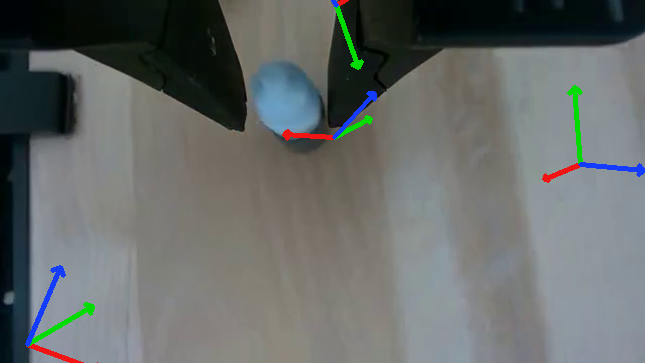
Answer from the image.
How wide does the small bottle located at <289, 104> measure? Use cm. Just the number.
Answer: 1.9
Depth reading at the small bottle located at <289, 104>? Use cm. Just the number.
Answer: 9.8
